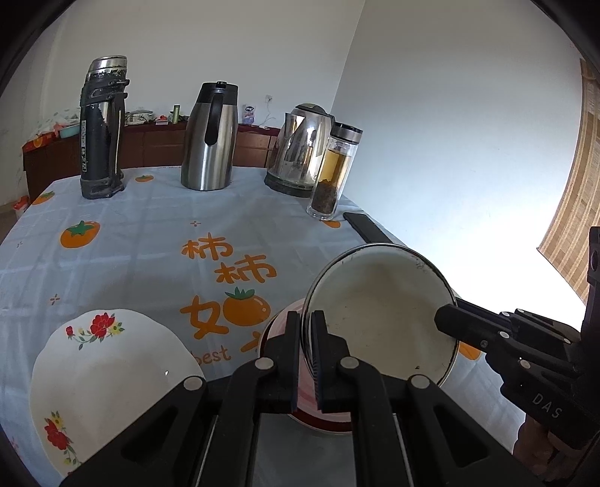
The cream enamel bowl at <382, 314> has a depth from the camera of fifteen centimetres.
The red-rimmed plate at <315, 425> sits twelve centimetres from the camera.
From where the picture was taken, point <258, 124> is about two hundred twenty-one centimetres away.
The distance between the lens and the electric kettle at <303, 149> is fifty-five centimetres.
Relative to the camera, the table at <124, 239> sits at a depth of twenty-nine centimetres.
The camera is separated from the steel carafe at <210, 138> by thirty-nine centimetres.
